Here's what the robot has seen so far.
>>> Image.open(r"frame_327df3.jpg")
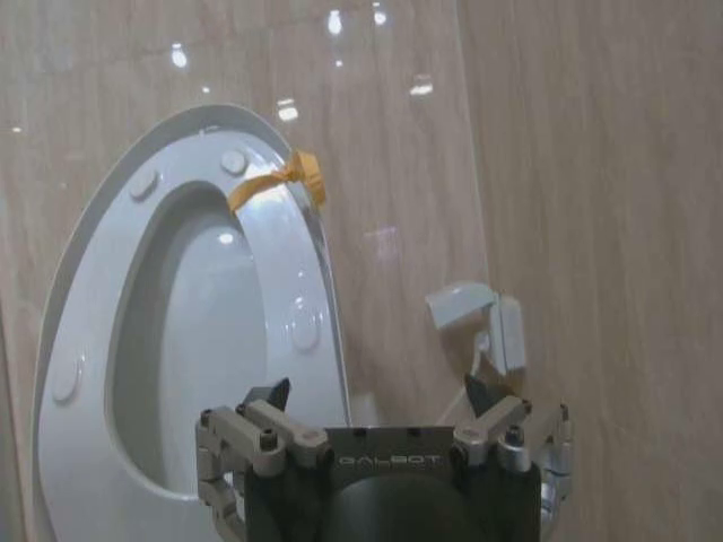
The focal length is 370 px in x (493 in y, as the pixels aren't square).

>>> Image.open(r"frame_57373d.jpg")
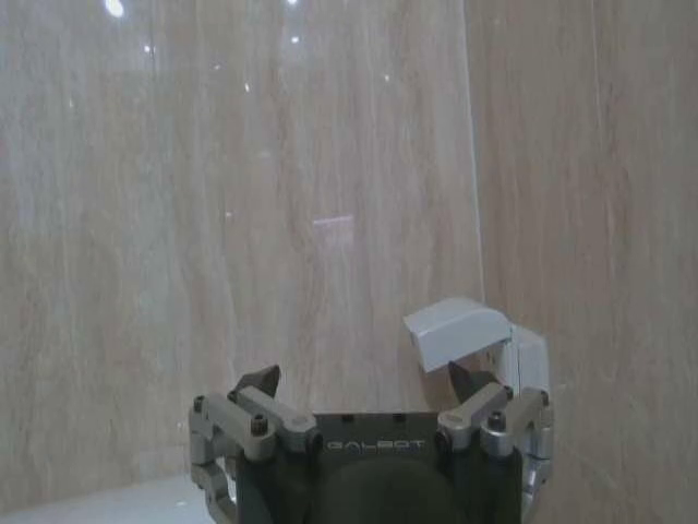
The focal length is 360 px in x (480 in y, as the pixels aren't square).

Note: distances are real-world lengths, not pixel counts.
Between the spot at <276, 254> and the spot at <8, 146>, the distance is three hundred ninety-seven millimetres.
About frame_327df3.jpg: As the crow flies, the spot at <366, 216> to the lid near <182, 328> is three hundred ninety-seven millimetres.
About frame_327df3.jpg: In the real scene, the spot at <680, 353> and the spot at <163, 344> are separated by six hundred millimetres, point to point.
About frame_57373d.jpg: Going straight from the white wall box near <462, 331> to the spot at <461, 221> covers one hundred eighty-two millimetres.
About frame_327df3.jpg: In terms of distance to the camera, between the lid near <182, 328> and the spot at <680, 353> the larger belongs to the lid near <182, 328>.
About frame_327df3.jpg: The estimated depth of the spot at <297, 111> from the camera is seven hundred ninety-one millimetres.
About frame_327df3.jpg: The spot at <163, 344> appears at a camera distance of five hundred eight millimetres.
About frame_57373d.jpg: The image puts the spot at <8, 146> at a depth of five hundred millimetres.
